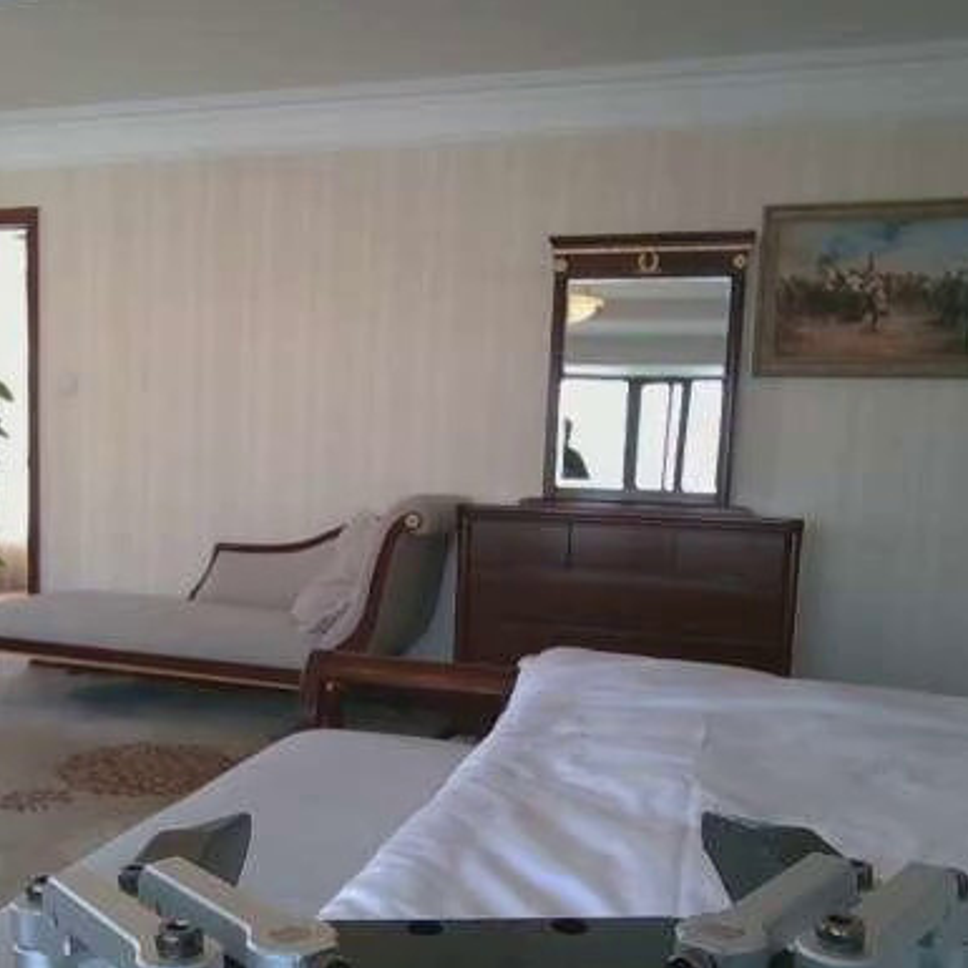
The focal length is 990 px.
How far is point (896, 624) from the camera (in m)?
3.587
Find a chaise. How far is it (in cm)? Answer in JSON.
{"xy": [350, 587], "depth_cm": 354.1}
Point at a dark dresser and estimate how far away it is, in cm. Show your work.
Pixel: (629, 579)
Edge pixels: (460, 580), (796, 592)
Span in the image = √((796 − 460)² + (592 − 580)²) = 336 px
Physical span ≈ 112.9 cm
Depth = focal length × physical span / span in the image = 990 × 112.9 / 336 = 332.7 cm
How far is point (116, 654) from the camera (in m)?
3.704
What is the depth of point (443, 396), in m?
3.972
